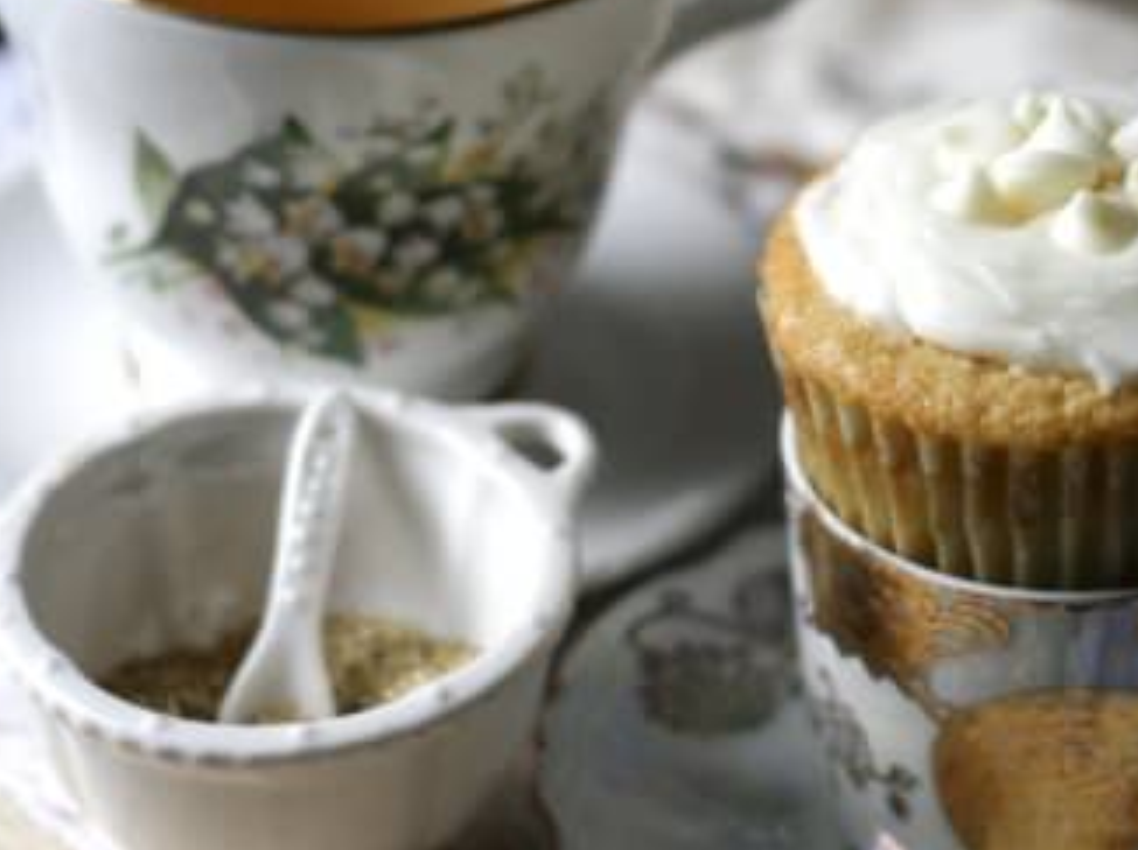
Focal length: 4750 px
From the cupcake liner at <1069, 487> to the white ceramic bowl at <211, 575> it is 4.5 inches.
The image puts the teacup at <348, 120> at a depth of 22.9 inches.
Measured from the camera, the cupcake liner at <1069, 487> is 20.2 inches away.
